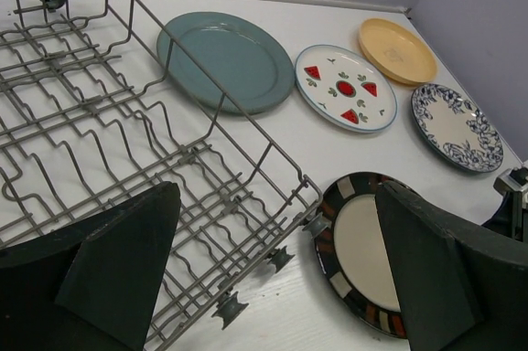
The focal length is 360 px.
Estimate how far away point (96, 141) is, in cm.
41.5
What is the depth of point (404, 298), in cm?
11.6
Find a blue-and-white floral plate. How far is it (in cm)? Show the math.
Pixel: (455, 126)
Edges: (417, 88), (497, 168)
Apparent span = sqrt((497 - 417)^2 + (168 - 88)^2) = 113 px
Physical span ≈ 21.6 cm
Depth = focal length * physical span / apparent span = 360 * 21.6 / 113 = 68.8 cm
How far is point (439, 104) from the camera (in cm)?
74.3
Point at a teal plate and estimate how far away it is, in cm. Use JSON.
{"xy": [239, 54], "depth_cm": 59.3}
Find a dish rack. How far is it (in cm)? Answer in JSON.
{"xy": [89, 135], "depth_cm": 41.9}
